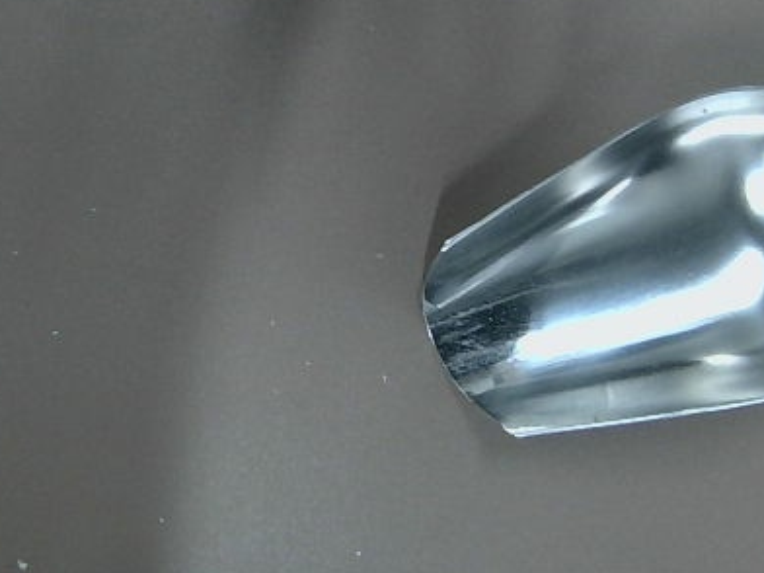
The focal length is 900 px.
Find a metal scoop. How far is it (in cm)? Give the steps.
Location: (718, 262)
Opposite edges: (656, 118), (719, 408)
Size in pixels = √((719 − 656)² + (408 − 118)²) = 297 px
Real size ≈ 9.9 cm
Depth = focal length × real size ÷ size in pixels = 900 × 9.9 ÷ 297 = 30.0 cm
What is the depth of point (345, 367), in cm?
31.2
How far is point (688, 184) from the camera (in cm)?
28.6
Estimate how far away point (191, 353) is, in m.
0.31
